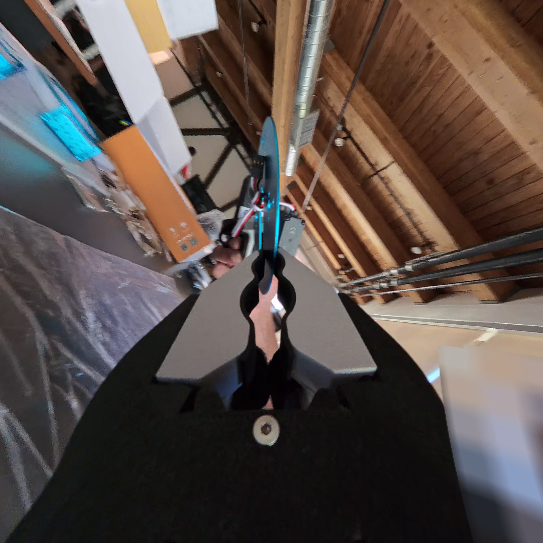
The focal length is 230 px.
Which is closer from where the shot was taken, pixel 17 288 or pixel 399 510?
pixel 399 510

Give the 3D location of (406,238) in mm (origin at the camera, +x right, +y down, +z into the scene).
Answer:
(2220, -542, 3745)

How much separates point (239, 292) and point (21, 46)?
0.596 meters

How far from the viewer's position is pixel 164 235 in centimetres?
49.7

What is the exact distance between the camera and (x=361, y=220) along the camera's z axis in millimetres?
4026

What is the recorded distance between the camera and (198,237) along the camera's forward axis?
51.0cm

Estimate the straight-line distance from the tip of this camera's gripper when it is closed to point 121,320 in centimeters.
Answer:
15.5

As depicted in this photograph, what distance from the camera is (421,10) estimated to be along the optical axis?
70.12 inches

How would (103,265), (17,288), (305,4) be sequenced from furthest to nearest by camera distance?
(305,4) → (103,265) → (17,288)

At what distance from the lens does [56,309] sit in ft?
0.480

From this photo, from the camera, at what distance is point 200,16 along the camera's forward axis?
0.972 m

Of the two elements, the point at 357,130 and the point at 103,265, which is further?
the point at 357,130

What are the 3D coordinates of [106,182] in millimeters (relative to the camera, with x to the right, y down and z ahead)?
(-259, -140, 357)

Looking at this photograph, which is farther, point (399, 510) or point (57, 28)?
point (57, 28)

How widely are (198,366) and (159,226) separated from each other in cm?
49.6

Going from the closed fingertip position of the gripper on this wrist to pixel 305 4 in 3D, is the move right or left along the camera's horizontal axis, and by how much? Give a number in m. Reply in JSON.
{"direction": "right", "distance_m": 0.374}

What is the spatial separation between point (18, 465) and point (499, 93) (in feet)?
8.873

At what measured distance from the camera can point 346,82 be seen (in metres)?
2.927

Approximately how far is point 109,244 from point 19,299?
152mm

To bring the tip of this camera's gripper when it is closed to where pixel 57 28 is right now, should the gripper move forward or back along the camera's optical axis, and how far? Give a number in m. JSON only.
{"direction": "forward", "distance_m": 0.624}

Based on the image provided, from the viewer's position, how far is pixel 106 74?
81.37 inches

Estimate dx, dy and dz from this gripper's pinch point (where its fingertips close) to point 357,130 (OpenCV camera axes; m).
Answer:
(1.179, -1.926, 2.976)

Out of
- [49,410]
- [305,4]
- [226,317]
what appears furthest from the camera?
[305,4]

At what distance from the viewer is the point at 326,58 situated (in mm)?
2967

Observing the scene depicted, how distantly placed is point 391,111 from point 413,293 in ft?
8.965

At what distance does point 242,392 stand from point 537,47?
283.3cm

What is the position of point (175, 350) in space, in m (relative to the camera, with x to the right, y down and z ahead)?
(-0.030, 0.025, 0.071)
